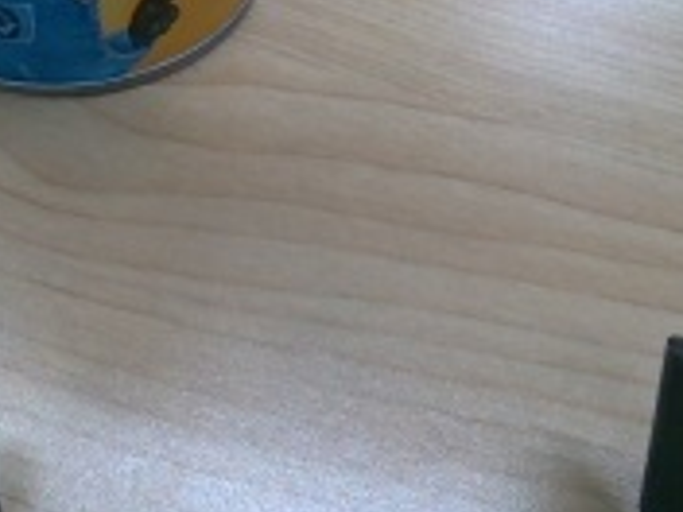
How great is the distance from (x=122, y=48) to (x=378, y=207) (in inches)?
1.84

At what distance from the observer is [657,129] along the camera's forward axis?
14.8cm

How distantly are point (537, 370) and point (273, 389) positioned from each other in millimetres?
37

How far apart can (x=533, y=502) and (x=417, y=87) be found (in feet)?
0.234

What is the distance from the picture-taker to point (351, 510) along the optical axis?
4.09 inches

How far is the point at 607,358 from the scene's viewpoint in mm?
122

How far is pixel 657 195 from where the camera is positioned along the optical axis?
0.459 ft

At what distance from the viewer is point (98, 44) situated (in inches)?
5.07

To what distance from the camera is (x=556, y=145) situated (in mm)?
143

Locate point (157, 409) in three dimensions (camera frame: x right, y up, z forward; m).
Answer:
(-0.024, -0.020, 0.108)

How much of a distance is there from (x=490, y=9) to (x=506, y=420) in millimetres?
80

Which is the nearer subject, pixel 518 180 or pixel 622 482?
pixel 622 482

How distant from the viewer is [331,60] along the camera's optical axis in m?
0.147

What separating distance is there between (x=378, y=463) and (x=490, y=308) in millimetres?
30

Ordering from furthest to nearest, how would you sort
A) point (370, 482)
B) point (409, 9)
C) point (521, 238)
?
point (409, 9) > point (521, 238) > point (370, 482)

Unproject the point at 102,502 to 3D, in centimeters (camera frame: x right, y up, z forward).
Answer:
(-2.9, -3.0, 10.0)

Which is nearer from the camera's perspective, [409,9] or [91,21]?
[91,21]

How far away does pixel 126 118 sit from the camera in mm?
134

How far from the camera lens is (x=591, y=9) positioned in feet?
0.533

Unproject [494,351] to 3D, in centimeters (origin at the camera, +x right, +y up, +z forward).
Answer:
(2.1, -1.3, 12.0)

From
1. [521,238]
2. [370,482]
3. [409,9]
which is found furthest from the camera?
[409,9]

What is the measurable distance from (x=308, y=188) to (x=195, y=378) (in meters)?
0.036

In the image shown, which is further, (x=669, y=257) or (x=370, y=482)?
(x=669, y=257)
